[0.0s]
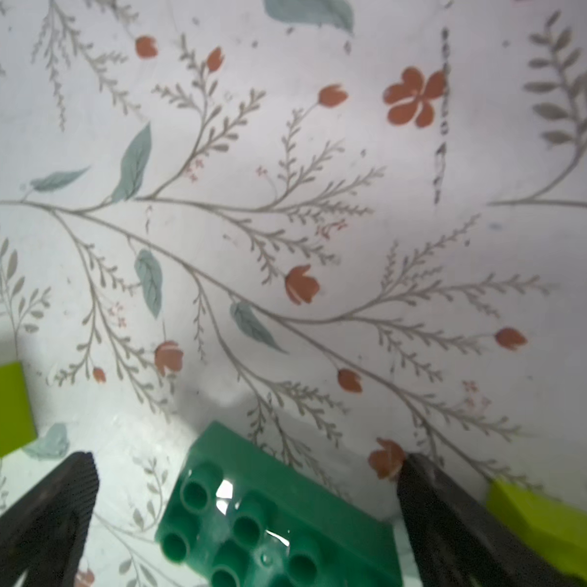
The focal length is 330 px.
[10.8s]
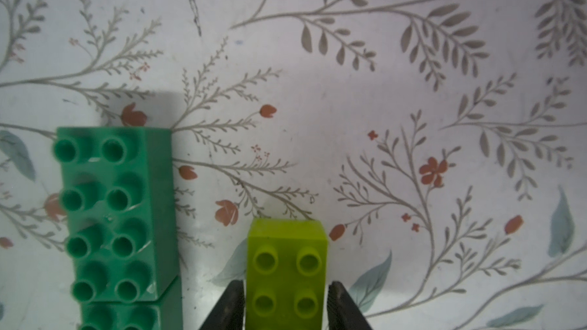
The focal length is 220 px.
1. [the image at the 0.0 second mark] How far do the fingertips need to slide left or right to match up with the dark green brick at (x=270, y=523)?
right by 0.6 centimeters
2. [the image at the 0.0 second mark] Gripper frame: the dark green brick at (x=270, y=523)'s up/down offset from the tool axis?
down by 0.5 centimeters
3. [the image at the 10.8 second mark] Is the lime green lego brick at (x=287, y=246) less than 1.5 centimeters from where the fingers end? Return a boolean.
false
